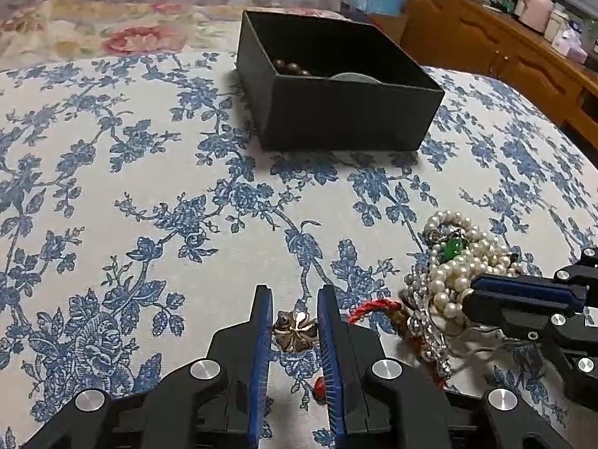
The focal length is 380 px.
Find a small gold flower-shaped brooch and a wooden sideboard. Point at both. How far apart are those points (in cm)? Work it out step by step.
Small gold flower-shaped brooch: at (295, 329), depth ≈ 12.4 cm
Wooden sideboard: at (511, 56), depth ≈ 127.7 cm
Difference in the image plane ≈ 109.1 cm
Depth difference = 127.7 - 12.4 = 115.3 cm
Total distance = √(difference in the image plane² + depth difference²) = √(109.1² + 115.3²) = 158.7 cm
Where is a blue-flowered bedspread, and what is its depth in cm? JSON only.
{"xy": [64, 215], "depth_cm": 18.0}
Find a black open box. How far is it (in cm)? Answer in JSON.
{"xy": [337, 89], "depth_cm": 22.6}
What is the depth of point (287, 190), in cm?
22.9
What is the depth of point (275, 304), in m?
0.172
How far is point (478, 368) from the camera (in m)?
0.163
